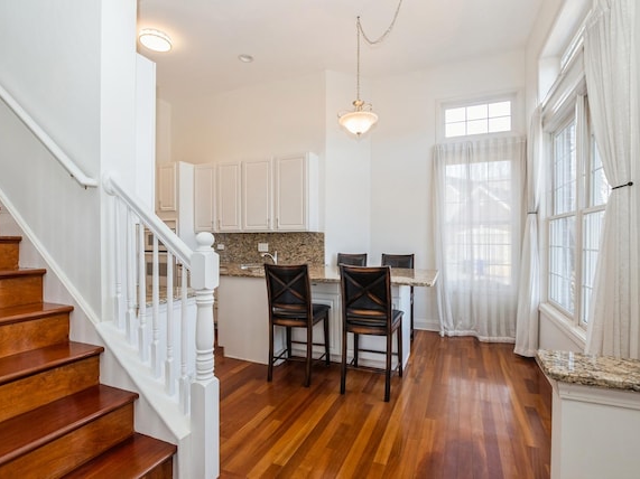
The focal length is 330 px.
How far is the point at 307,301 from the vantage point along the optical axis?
284cm

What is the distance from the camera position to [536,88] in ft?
11.6

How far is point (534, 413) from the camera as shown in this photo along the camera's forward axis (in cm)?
238

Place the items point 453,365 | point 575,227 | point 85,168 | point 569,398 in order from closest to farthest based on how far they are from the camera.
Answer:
point 569,398 < point 85,168 < point 575,227 < point 453,365

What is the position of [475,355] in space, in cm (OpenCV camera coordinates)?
(167, 124, 359)

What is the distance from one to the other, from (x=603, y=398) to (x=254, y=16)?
156 inches

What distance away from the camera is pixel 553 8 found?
291 cm

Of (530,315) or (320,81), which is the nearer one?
(530,315)

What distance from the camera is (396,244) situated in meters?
4.71

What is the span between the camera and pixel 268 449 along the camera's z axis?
6.51 feet

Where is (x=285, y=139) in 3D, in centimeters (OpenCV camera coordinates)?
(-49, -141, 470)

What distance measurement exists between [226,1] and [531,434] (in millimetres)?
4300

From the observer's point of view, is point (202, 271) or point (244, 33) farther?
point (244, 33)

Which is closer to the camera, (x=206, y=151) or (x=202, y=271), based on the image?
(x=202, y=271)

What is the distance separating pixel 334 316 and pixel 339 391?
0.70m

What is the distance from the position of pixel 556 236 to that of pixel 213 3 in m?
4.08

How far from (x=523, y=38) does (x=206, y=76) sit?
398cm

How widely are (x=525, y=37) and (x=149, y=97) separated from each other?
4025mm

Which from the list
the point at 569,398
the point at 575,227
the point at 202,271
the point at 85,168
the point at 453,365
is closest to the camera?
the point at 569,398

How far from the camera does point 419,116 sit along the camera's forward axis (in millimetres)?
4589

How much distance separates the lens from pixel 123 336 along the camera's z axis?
1.74 m

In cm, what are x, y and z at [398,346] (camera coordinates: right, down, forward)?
(71, 97, 302)

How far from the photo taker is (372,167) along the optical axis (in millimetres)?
4852
